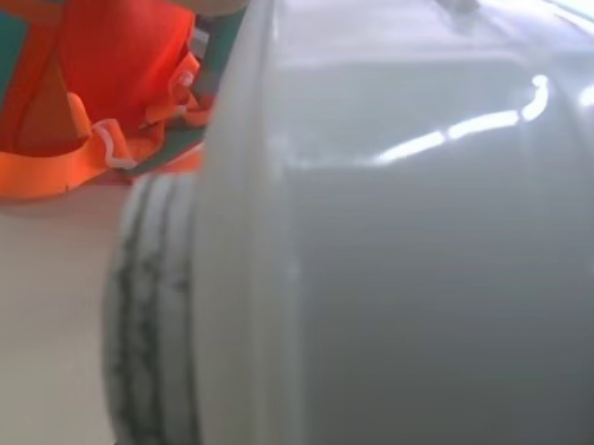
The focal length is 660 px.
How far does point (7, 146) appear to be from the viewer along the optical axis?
34.3 centimetres

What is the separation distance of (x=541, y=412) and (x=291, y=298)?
2.1 centimetres

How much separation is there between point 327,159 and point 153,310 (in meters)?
0.018

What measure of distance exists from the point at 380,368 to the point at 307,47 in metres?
0.033

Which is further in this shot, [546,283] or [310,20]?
[310,20]

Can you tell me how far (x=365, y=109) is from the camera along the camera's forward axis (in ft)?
0.188

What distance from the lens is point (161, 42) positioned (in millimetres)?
344

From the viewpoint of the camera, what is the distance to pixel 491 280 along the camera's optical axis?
0.050 meters

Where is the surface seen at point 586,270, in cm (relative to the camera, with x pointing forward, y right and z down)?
(5.1, 2.2, 0.4)

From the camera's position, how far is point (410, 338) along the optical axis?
0.160 ft

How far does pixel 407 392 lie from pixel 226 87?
0.034 metres

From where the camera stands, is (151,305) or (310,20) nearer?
(151,305)

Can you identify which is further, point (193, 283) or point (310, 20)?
point (310, 20)

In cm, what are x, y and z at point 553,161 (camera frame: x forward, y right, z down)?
(5.5, 2.1, -0.5)

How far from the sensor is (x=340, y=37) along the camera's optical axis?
6.9 cm

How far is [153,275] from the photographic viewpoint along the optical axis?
51 millimetres

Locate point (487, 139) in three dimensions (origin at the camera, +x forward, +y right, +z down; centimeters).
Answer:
(5.6, 1.6, -0.7)

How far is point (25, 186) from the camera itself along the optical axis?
0.328 meters

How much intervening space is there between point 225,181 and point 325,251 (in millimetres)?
11

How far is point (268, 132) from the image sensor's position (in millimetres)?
54
